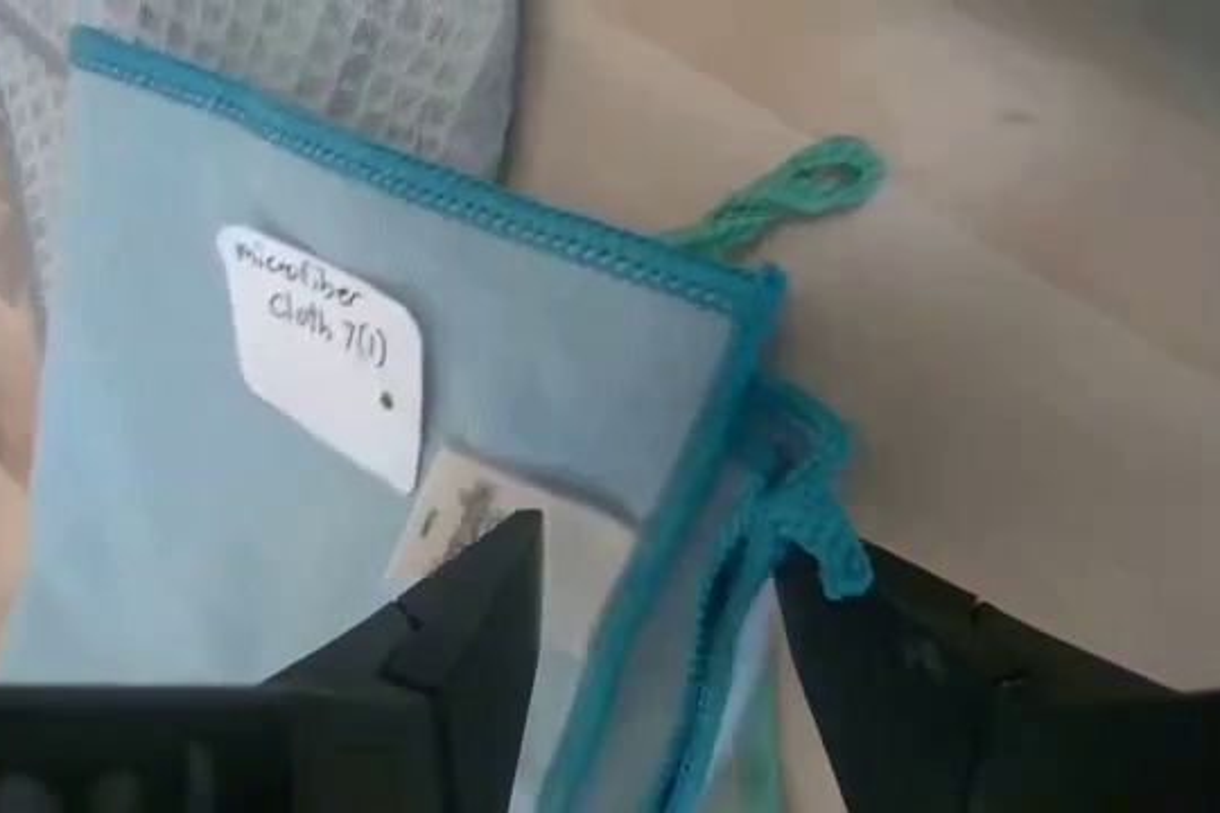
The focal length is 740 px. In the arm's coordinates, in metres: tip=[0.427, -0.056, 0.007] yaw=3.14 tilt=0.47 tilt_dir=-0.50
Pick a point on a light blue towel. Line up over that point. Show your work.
Light blue towel: pixel (213, 529)
Going straight down, the gripper lands at: (679, 519)
Offset right in the picture: about -0.108 m
Offset up in the picture: about -0.015 m
Picture right, in the arm's axes = (cos(yaw), sin(yaw)) = (cos(3.14), sin(3.14)) = (-1.000, 0.002)
Picture up, in the arm's axes = (-sin(yaw), cos(yaw)) = (-0.002, -1.000)
Move = offset right * picture right + offset up * picture up = -0.108 * (-1.000, 0.002) + (-0.015) * (-0.002, -1.000) = (0.108, 0.015) m
Target = tip + move = (0.427, -0.056) + (0.108, 0.015) = (0.535, -0.041) m
Length of the move = sqrt(0.108^2 + 0.015^2) = 0.109 m
Lined up already (within 0.02 m)? 0.109 >= 0.02, so no
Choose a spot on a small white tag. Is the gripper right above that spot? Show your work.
Small white tag: pixel (328, 337)
Going straight down, the gripper lands at: (679, 519)
Offset right in the picture: about -0.069 m
Offset up in the picture: about 0.028 m
Picture right, in the arm's axes = (cos(yaw), sin(yaw)) = (cos(3.14), sin(3.14)) = (-1.000, 0.002)
Picture up, in the arm's axes = (-sin(yaw), cos(yaw)) = (-0.002, -1.000)
Move = offset right * picture right + offset up * picture up = -0.069 * (-1.000, 0.002) + 0.028 * (-0.002, -1.000) = (0.069, -0.028) m
Target = tip + move = (0.427, -0.056) + (0.069, -0.028) = (0.496, -0.084) m
Length of the move = sqrt(0.069^2 + (-0.028)^2) = 0.074 m
Lined up (within 0.02 m)? 0.074 >= 0.02, so no
